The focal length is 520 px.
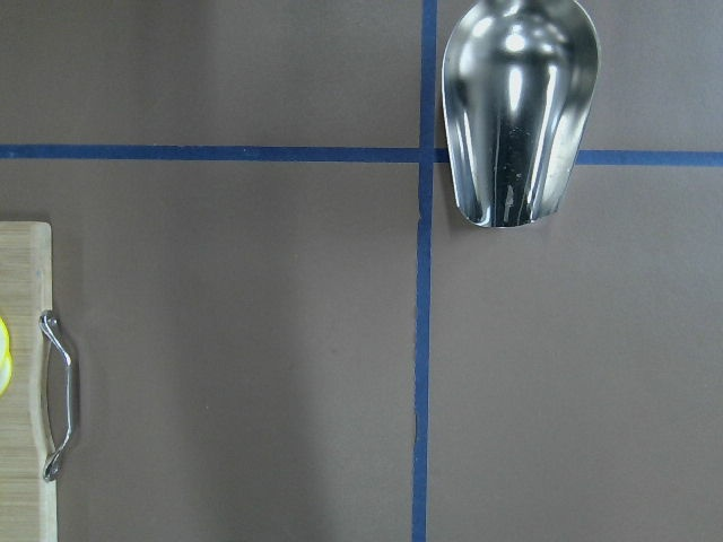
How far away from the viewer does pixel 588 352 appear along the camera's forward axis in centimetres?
37.0

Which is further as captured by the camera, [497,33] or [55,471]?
[55,471]

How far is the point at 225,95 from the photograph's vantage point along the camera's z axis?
1.183 feet

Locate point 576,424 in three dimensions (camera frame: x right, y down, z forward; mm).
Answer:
(153, 111, 373)

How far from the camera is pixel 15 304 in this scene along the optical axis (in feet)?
1.150

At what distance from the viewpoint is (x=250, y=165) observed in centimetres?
36.3

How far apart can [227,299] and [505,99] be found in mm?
230

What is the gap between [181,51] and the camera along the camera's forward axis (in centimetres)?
35.9

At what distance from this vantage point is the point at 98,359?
36.9cm

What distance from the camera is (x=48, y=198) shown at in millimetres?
364

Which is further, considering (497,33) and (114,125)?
(114,125)

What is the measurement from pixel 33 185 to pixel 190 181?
11.0 centimetres

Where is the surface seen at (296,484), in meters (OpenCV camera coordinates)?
(-0.048, 0.155, 0.375)

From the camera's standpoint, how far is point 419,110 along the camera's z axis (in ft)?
1.187

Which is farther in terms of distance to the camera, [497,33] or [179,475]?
[179,475]

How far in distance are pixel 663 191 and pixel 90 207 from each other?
0.400 m

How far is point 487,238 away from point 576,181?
7.4 centimetres

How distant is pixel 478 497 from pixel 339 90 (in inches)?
11.98

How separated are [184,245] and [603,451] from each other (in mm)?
332

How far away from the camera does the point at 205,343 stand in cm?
37.0

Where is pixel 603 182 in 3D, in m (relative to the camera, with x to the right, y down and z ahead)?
(0.168, -0.061, 0.364)
